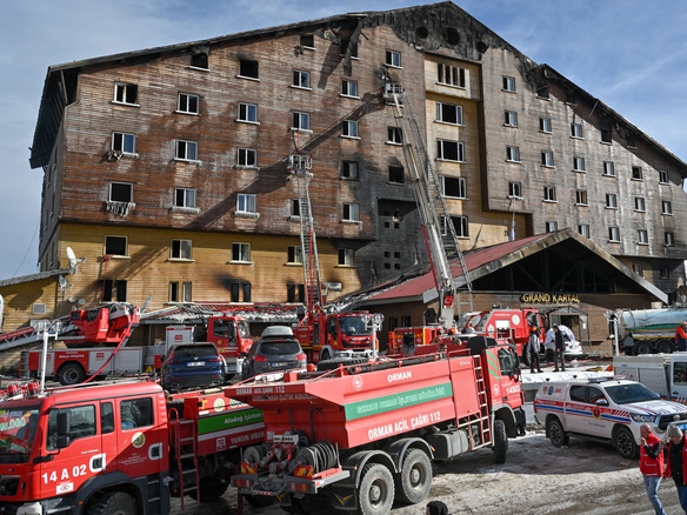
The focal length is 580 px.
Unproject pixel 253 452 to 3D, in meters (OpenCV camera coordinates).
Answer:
(-1.48, 3.23, 9.77)

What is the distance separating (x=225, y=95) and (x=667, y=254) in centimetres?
3992

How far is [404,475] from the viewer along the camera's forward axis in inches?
393

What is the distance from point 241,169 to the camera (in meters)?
38.4

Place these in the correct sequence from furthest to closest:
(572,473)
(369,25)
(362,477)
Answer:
(369,25)
(572,473)
(362,477)

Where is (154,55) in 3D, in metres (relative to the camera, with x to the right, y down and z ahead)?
(-11.73, -12.59, 37.24)

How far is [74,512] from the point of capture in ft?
27.5

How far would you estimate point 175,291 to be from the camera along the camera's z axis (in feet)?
119

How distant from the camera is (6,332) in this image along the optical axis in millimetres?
32065

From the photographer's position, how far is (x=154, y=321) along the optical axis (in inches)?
1306

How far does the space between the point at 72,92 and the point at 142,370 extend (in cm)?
1903

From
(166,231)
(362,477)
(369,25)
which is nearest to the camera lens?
(362,477)

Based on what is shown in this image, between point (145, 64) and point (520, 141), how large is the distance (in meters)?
28.7

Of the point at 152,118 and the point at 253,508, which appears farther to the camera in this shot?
the point at 152,118

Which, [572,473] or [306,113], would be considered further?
[306,113]

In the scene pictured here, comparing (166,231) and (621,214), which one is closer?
(166,231)

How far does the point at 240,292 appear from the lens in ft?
124

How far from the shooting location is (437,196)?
141 ft

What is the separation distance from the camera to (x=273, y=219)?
3874 centimetres

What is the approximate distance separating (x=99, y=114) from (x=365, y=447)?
103ft

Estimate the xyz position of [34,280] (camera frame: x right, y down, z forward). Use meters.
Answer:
(-16.78, 1.25, 33.02)

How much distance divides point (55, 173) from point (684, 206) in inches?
2053

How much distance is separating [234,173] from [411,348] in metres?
18.8
